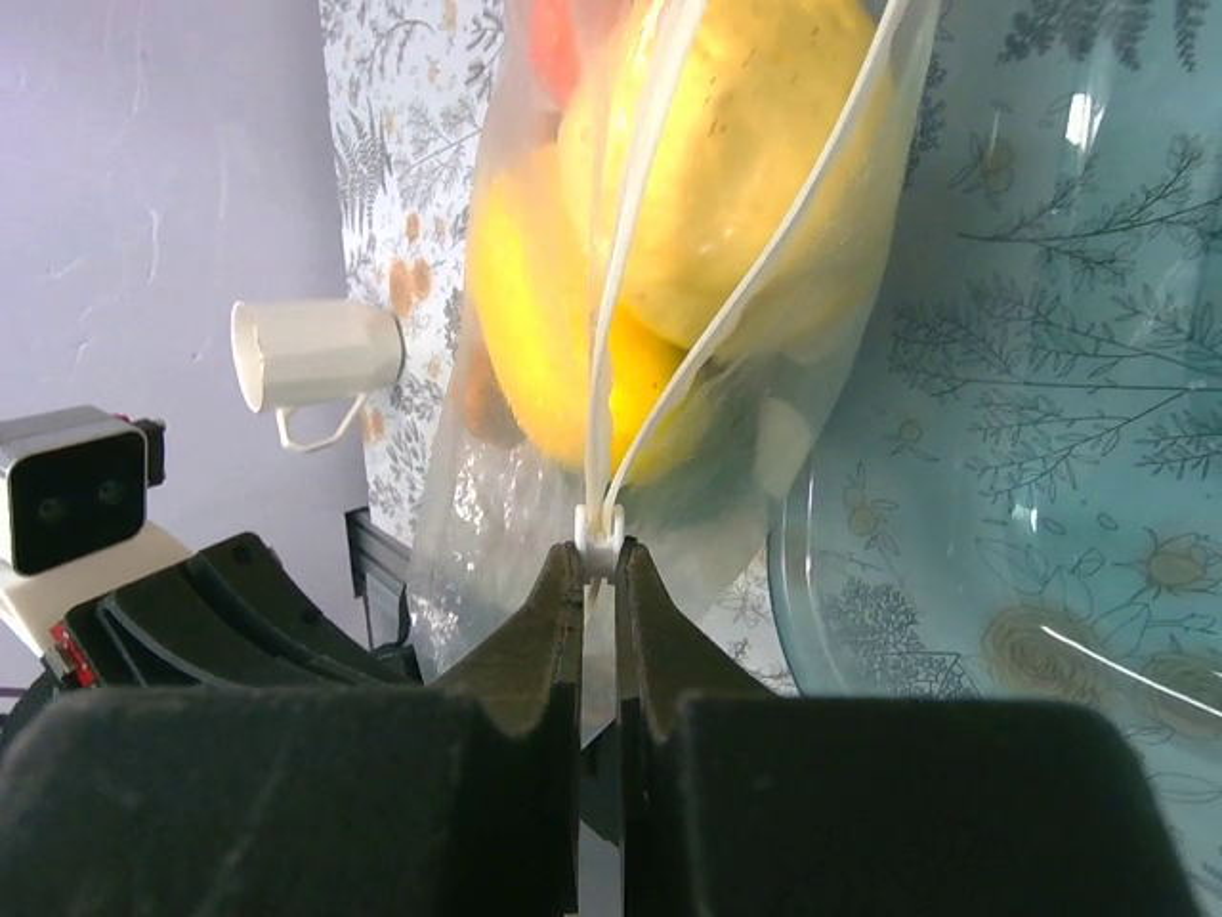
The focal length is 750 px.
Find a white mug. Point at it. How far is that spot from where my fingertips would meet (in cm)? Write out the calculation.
Where the fingertips would meet: at (604, 563), depth ~ 14.9 cm
White mug: at (308, 352), depth ~ 54.6 cm
Forward = object depth - fingertip depth = 54.6 - 14.9 = 39.7 cm
Right of the fingertips ~ -22.0 cm
Down from the fingertips ~ -10.3 cm
Total distance = sqrt(forward**2 + right**2 + down**2) = sqrt(39.7**2 + (-22.0)**2 + (-10.3)**2) = 46.5 cm
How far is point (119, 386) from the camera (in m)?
0.622
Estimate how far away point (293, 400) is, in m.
0.556
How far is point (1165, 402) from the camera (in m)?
0.208
